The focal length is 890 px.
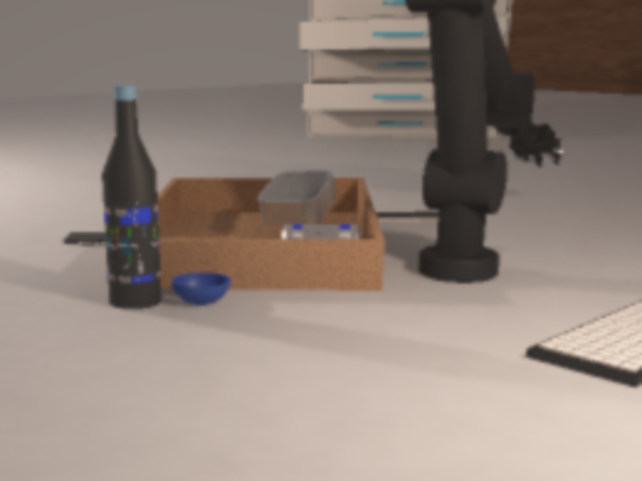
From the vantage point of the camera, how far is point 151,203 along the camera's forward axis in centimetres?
121.5

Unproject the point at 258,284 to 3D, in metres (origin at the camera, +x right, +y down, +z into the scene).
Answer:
(-0.095, 0.066, 1.336)

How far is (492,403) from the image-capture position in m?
0.934

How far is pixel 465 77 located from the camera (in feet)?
4.218

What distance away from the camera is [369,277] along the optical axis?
4.380 ft

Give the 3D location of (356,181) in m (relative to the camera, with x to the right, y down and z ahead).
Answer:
(0.070, -0.120, 1.898)

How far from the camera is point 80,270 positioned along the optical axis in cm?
143.7

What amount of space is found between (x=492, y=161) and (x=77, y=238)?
0.757 m

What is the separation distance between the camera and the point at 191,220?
182.1 cm

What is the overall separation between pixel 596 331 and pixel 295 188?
2.334ft

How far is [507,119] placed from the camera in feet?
5.421

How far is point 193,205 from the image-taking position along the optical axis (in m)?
1.906

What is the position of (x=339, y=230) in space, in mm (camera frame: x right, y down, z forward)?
(27, -15, 1448)

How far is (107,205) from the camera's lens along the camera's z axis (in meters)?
1.206

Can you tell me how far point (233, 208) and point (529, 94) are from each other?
62.4cm
